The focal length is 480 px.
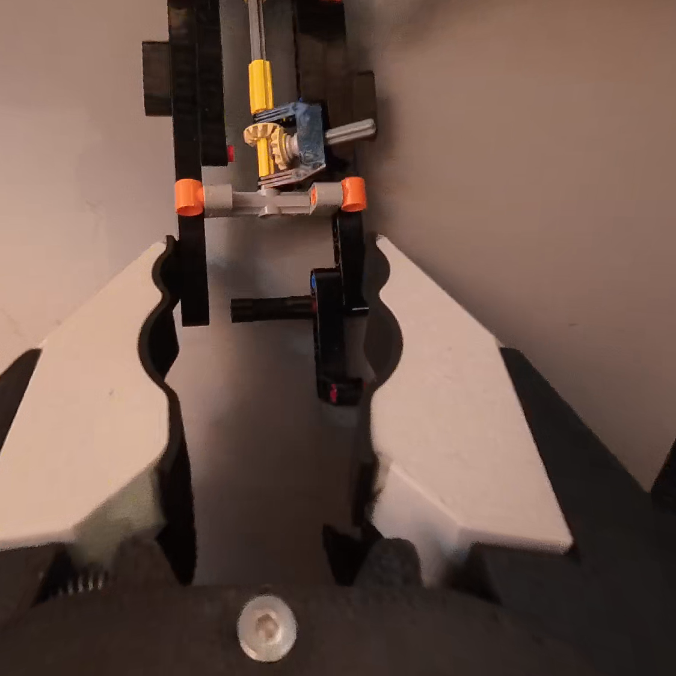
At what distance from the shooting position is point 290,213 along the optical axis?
0.142 m

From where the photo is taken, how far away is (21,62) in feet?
0.520

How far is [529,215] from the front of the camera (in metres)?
0.169

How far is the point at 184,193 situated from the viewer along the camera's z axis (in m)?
0.124

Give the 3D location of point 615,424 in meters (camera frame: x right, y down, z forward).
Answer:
(0.083, 0.025, 0.168)

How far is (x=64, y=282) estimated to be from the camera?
15.6cm

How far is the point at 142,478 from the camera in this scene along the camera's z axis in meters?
0.067

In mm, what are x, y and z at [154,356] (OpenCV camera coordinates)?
(-38, 3, 95)

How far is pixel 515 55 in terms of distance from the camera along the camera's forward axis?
17.1 cm

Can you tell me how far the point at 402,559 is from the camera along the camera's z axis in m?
0.063

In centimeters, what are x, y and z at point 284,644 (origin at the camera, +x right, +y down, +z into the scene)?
(-0.6, 3.0, 5.2)

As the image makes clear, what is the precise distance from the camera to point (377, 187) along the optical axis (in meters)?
0.166
